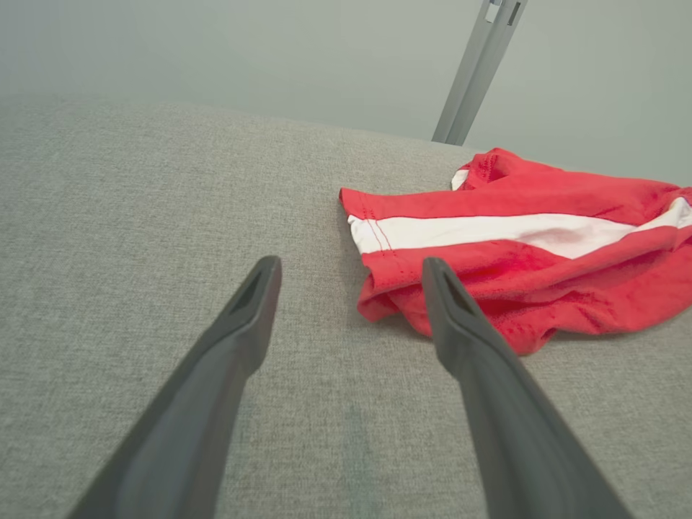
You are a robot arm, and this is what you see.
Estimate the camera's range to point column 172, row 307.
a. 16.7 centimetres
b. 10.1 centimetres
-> a
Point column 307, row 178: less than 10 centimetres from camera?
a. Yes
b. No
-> b
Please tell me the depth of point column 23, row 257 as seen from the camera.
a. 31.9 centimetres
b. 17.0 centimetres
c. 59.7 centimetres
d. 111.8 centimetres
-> b
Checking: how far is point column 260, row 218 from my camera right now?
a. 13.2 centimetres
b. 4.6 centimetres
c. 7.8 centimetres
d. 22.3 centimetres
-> d
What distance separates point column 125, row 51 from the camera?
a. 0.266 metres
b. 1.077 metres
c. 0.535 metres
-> c
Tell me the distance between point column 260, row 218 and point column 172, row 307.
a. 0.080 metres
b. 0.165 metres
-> a
